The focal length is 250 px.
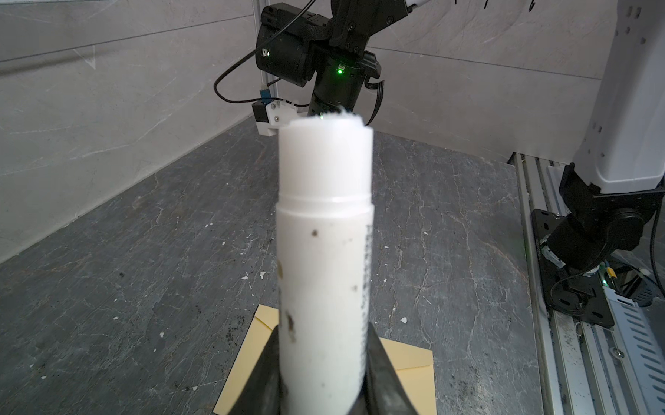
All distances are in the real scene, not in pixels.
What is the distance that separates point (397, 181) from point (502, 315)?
11.13 inches

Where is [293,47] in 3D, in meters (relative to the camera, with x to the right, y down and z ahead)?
(-0.043, -0.167, 0.270)

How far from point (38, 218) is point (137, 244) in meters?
0.181

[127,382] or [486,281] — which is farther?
[486,281]

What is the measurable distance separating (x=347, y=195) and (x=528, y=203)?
58.6 centimetres

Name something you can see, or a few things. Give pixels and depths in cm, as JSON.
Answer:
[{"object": "envelope", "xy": [411, 373], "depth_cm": 28.7}, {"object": "white glue stick", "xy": [324, 258], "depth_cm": 5.5}]

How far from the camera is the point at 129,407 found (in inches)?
9.91

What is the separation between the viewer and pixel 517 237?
0.438 metres

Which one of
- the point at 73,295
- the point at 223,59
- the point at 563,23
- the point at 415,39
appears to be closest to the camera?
the point at 73,295

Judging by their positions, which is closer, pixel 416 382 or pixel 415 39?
pixel 416 382

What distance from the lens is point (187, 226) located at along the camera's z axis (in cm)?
42.0

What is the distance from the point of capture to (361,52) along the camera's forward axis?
0.827 feet

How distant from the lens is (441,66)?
0.594 metres

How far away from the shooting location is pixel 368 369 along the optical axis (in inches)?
2.92

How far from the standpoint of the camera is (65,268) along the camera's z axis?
0.353 meters

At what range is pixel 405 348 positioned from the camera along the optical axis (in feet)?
0.998

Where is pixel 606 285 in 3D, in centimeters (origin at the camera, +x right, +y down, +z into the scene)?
(39.4, 10.5, 37.7)

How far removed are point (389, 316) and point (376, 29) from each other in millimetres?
309
